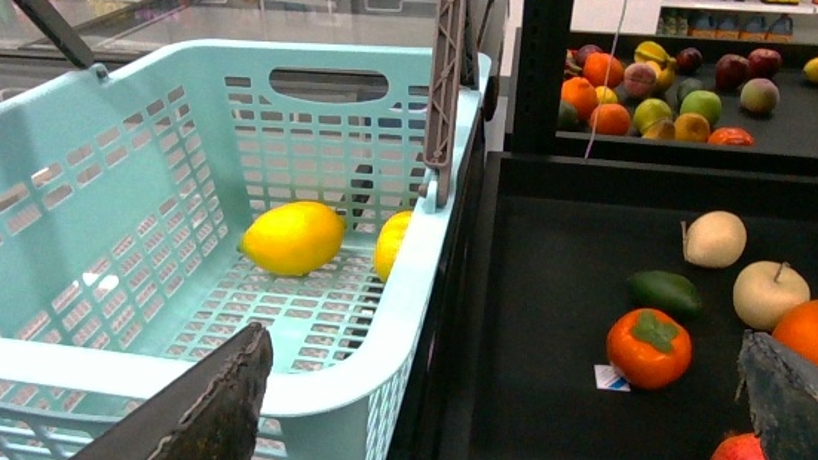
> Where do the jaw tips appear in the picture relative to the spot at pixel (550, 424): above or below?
Above.
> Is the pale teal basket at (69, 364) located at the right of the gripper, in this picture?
No.
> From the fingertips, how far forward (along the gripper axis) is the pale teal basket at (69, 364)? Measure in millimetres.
62
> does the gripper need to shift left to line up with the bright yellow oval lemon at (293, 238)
Yes.
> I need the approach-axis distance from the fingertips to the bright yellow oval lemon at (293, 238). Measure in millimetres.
346
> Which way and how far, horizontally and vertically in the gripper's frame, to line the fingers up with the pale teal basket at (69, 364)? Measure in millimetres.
left by 131; down by 63
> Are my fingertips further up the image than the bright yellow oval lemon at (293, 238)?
No.
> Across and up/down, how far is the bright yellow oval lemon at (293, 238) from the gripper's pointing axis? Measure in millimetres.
left by 141; down by 189
